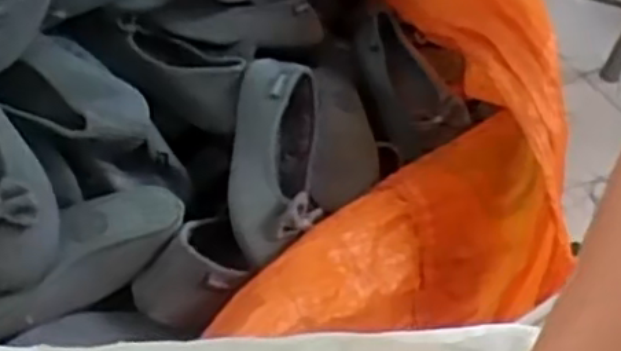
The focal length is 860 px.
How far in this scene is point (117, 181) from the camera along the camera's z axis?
0.870 metres

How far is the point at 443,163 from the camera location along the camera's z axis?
93.8 cm

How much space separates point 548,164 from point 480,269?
19.7 centimetres

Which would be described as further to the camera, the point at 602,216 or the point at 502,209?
the point at 502,209

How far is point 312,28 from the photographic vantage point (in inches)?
42.39

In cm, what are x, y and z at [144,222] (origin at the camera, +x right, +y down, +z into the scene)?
(-15.5, 4.4, 79.9)

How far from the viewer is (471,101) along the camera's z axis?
1.047 m

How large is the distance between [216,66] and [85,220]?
0.744 feet

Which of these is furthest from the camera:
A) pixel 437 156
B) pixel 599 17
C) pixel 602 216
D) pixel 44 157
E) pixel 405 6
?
pixel 599 17

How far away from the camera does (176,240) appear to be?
790 mm

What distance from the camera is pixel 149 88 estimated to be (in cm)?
93.0

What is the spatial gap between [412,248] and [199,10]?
0.375m

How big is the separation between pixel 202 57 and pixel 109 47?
110 mm

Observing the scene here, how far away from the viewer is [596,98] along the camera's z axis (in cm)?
127.8

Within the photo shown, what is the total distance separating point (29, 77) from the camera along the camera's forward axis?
837 mm

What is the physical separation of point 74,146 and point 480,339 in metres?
0.528

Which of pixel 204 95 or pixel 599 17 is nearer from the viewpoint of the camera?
pixel 204 95

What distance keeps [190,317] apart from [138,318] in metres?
0.049

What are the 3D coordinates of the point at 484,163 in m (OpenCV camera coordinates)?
(0.192, -0.014, 0.960)

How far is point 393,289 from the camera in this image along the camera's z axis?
0.814 m

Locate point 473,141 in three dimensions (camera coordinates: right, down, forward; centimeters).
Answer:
(18.3, -3.9, 97.2)

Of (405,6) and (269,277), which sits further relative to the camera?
(405,6)

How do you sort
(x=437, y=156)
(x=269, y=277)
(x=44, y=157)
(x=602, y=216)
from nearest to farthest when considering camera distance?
1. (x=602, y=216)
2. (x=269, y=277)
3. (x=44, y=157)
4. (x=437, y=156)
